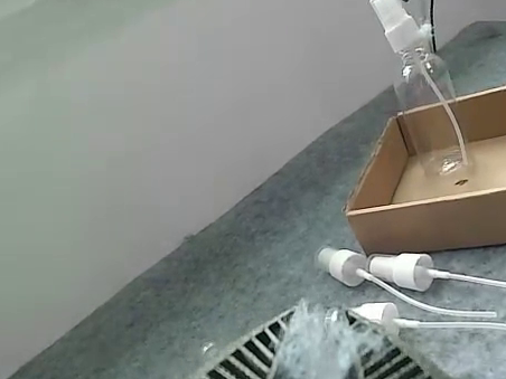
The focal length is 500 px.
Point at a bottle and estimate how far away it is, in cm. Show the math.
Pixel: (431, 129)
Endpoints: (401, 2), (444, 173)
Size in the image = √((444 − 401)² + (173 − 2)²) = 176 px
Physical size ≈ 13.6 cm
Depth = focal length × physical size ÷ size in the image = 500 × 13.6 ÷ 176 = 38.6 cm
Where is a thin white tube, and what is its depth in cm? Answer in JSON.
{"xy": [364, 274], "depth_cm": 33.5}
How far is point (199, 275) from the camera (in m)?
0.45
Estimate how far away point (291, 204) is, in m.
0.49
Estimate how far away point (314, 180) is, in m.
0.52
